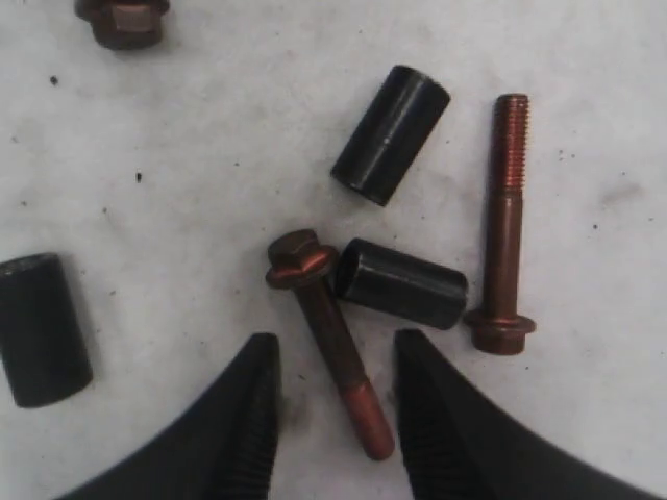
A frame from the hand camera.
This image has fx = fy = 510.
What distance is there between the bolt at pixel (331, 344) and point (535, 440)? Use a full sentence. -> The direct distance between the bolt at pixel (331, 344) and point (535, 440) works out to 2.9 inches.
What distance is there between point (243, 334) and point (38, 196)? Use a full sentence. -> The direct distance between point (243, 334) and point (38, 196) works out to 2.5 inches.
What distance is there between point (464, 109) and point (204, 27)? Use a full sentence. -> The direct distance between point (464, 109) and point (204, 27) works out to 2.9 inches.
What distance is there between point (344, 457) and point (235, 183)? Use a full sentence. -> The direct distance between point (344, 457) and point (235, 183) works out to 3.5 inches.
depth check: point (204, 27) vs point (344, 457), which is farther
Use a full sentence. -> From the camera's viewpoint, the farther of point (204, 27) and point (344, 457) is point (344, 457).
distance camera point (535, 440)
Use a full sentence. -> Point (535, 440) sits 2.9 inches from the camera.
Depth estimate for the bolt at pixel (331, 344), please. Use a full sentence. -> In camera coordinates, the bolt at pixel (331, 344) has a depth of 5.6 inches.
